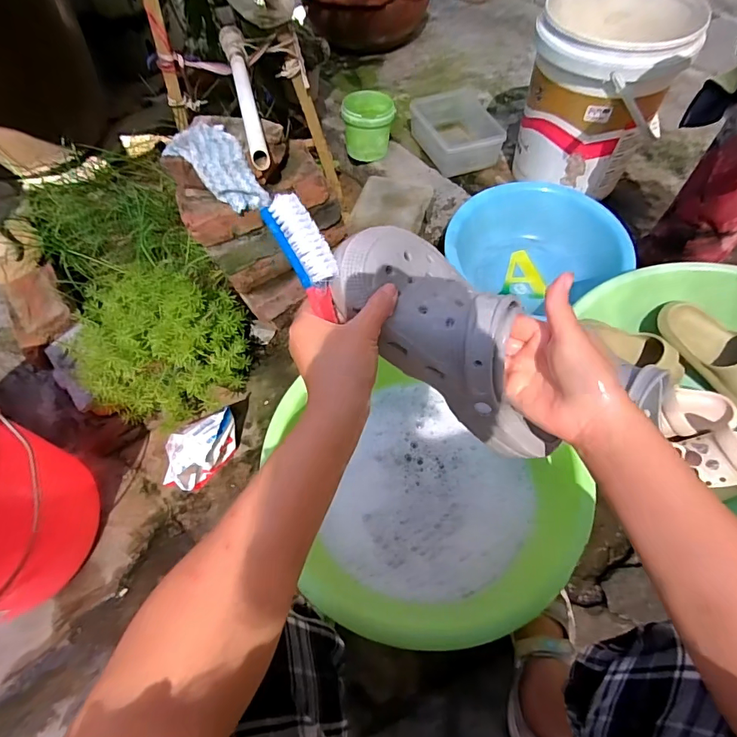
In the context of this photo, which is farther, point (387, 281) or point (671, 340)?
point (671, 340)

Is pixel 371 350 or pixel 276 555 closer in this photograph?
pixel 276 555

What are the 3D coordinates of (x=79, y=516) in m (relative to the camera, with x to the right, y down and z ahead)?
(-0.504, 0.259, 0.773)

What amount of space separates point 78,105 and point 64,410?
79.6cm

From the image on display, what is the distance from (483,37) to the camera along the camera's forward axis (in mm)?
1570

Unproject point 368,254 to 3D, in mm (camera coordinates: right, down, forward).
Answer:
(0, -91, 355)

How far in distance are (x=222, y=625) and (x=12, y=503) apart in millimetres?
476

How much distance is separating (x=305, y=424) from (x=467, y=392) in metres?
0.151

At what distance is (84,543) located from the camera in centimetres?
78.1

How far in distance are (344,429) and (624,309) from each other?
0.758m

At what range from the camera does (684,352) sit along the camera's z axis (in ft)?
2.720

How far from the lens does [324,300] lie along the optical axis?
35.8 centimetres

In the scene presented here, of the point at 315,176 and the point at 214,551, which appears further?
the point at 315,176

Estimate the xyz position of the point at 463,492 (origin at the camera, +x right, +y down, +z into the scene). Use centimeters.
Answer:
(15.7, 20.4, 72.8)

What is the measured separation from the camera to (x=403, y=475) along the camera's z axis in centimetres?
75.1

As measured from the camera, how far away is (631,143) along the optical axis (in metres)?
1.022

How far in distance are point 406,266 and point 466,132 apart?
46.01 inches

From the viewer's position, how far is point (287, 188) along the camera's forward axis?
71.2 cm

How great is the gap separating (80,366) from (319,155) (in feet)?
2.231

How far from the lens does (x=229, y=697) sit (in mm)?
233

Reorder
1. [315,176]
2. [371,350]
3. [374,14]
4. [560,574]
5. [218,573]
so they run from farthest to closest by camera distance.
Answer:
[374,14] → [315,176] → [560,574] → [371,350] → [218,573]

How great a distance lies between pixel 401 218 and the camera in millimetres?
1069

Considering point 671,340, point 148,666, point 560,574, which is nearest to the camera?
point 148,666
